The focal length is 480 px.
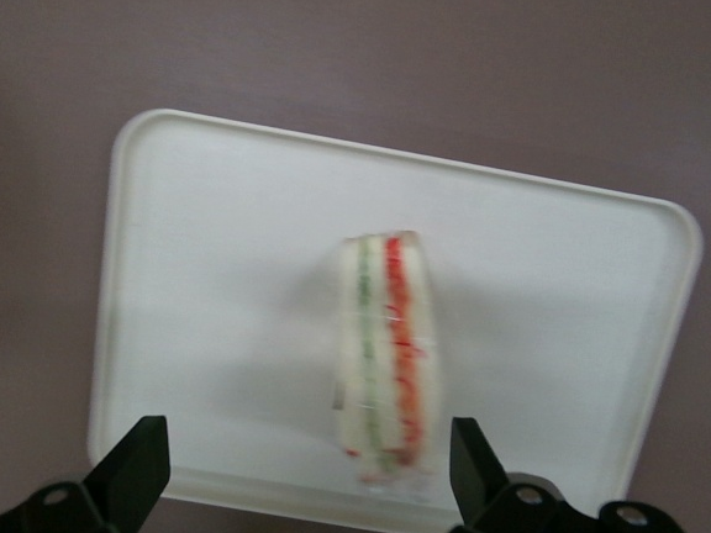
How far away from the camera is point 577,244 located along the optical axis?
1.050ft

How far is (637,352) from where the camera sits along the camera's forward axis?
1.093 ft

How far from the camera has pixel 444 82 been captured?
0.990ft

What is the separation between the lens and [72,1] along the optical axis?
292mm

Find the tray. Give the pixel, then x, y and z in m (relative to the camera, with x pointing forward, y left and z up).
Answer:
[222, 314], at (0.326, 0.091, -0.033)

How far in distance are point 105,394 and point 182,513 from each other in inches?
4.24

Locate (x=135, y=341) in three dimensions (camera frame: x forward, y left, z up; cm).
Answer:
(32.9, 15.3, -5.2)

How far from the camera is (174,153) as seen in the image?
30.7cm

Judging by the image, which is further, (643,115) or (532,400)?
(532,400)

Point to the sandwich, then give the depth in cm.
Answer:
(386,352), 26.7 cm

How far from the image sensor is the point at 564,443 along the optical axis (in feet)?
1.130

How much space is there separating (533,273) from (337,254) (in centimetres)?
13.2

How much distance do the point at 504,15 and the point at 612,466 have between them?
1.050 feet

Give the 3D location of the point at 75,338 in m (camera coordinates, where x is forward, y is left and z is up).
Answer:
(0.330, 0.196, -0.050)

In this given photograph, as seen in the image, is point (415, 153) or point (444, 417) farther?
point (444, 417)

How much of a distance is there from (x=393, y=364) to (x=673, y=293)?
20.8 centimetres

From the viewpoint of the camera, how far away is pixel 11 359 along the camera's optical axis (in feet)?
1.089

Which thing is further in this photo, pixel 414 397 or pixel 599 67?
pixel 599 67

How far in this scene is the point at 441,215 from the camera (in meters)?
0.316
